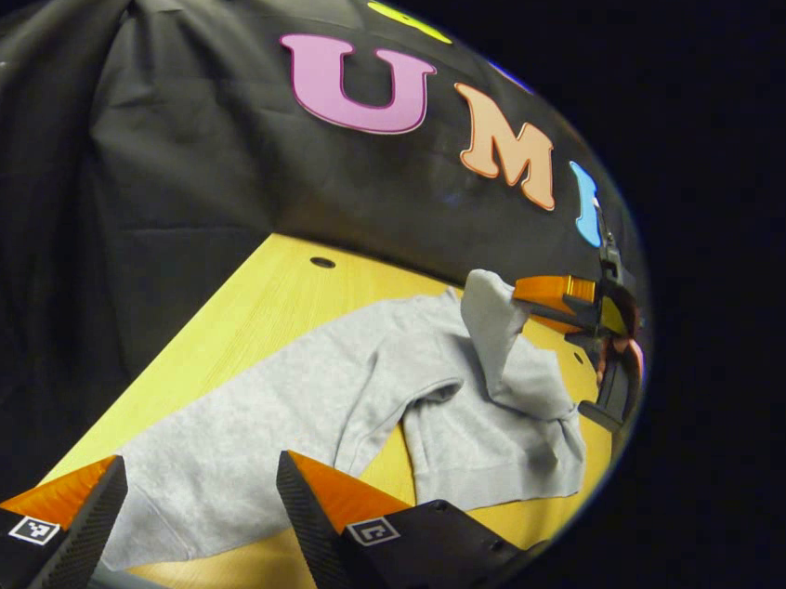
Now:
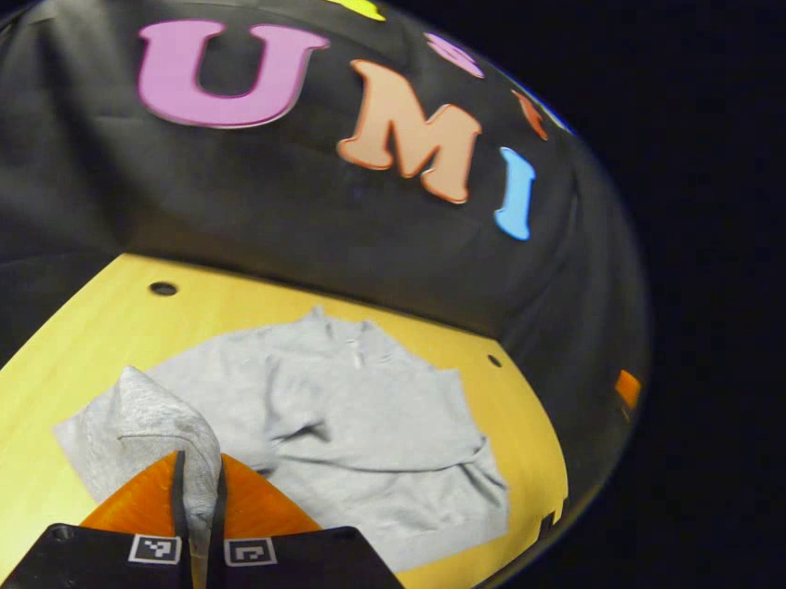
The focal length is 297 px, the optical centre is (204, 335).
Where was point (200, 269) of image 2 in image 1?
[341, 251]
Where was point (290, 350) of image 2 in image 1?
[439, 317]
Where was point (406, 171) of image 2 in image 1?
[509, 180]
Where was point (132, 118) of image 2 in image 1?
[292, 115]
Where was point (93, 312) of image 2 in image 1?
[276, 272]
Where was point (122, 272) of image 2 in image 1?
[280, 247]
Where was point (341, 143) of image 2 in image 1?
[462, 153]
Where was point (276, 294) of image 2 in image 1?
[413, 277]
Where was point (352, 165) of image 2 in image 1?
[471, 172]
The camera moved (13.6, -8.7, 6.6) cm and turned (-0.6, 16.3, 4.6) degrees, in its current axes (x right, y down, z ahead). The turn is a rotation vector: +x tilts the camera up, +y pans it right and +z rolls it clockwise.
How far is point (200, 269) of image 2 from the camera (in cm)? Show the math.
Same point in image 1: (341, 251)
Lens distortion: too large to triangulate
Estimated depth ~ 57.8 cm
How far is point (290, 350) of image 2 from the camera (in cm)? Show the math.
Same point in image 1: (439, 317)
Lens distortion: too large to triangulate
Estimated depth ~ 40.9 cm
